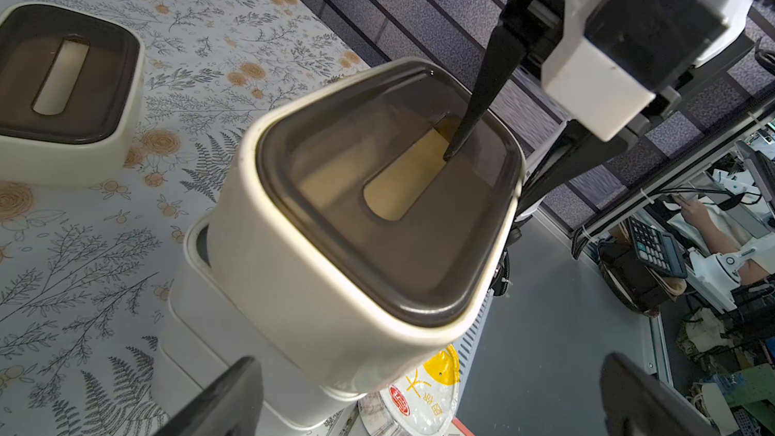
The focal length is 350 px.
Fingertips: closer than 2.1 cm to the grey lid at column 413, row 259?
nope
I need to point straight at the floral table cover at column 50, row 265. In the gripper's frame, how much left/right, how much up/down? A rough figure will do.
You'd move 34 cm left and 13 cm down.
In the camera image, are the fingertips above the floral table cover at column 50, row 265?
Nope.
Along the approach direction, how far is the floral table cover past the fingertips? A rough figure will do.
That'd be 19 cm.
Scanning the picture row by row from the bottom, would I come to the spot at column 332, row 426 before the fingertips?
Yep.
